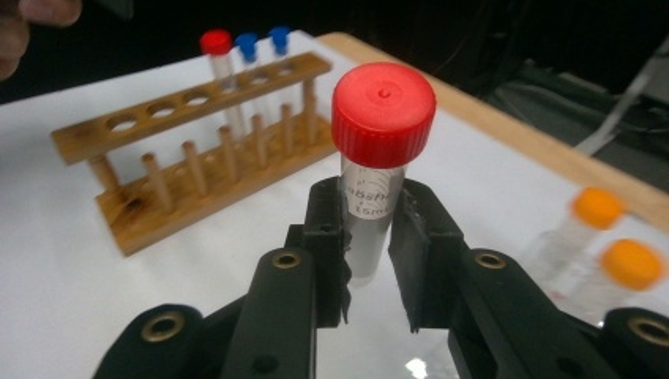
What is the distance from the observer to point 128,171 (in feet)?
1.122

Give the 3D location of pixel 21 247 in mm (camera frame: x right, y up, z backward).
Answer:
(-252, -47, -275)

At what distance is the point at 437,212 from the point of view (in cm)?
7.9

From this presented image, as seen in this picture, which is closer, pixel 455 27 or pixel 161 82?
pixel 161 82

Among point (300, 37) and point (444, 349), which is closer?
point (444, 349)

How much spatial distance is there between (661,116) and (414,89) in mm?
2193

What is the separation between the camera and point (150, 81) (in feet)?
1.540

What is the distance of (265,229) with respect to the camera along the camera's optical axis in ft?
0.980

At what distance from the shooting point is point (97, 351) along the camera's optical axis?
0.221 meters

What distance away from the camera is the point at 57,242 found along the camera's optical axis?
11.00 inches

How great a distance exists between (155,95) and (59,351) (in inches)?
12.73

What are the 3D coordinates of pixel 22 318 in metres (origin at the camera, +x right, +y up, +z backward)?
(-0.214, -0.089, -0.235)

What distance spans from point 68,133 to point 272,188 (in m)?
0.163

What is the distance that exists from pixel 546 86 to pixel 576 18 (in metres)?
0.339

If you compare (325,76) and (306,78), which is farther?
(325,76)

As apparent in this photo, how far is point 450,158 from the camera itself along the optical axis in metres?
0.379

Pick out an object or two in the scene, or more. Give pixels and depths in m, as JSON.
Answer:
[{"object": "wooden rack", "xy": [196, 158], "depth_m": 0.270}, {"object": "red cap", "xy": [384, 101], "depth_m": 0.059}]

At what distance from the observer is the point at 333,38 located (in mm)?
639
